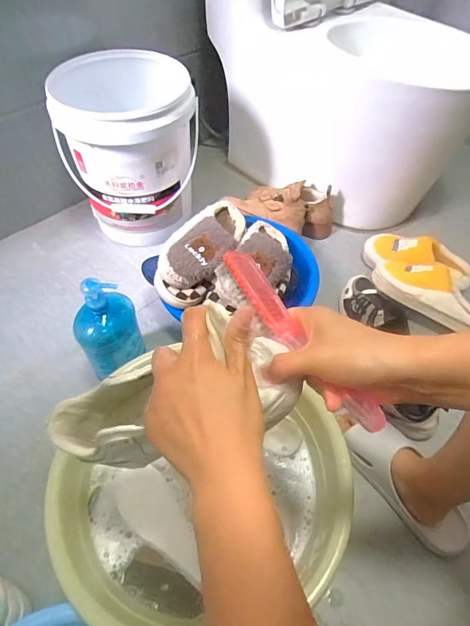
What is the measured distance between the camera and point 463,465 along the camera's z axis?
54.4 centimetres

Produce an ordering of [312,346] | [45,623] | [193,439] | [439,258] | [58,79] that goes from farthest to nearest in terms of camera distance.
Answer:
[439,258]
[58,79]
[45,623]
[312,346]
[193,439]

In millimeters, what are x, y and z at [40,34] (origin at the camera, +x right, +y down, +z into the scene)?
(-440, -633, 893)

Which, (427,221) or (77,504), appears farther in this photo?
(427,221)

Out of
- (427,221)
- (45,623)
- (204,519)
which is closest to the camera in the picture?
(204,519)

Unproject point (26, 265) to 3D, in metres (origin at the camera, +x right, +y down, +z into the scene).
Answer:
(-0.503, -0.114, 0.949)

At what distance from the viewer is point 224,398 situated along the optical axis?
0.880ft

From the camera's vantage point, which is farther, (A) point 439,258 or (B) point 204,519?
(A) point 439,258

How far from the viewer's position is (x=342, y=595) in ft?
1.894

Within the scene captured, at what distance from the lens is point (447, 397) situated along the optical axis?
10.95 inches

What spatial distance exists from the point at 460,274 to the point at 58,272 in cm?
94.3

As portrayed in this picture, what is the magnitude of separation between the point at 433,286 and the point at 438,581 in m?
0.535

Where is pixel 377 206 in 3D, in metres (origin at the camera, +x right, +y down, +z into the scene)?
(0.359, -0.269, 0.993)

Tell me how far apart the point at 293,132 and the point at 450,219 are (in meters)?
0.497

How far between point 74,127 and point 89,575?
750 millimetres

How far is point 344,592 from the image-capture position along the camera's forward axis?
1.900 ft

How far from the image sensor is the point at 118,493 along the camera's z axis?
586 millimetres

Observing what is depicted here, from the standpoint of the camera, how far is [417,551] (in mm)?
617

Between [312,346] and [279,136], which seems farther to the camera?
[279,136]

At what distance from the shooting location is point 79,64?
0.837 m

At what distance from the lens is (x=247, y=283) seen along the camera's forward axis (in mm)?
335

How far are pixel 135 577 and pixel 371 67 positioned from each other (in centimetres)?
120.8

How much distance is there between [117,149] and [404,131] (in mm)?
579
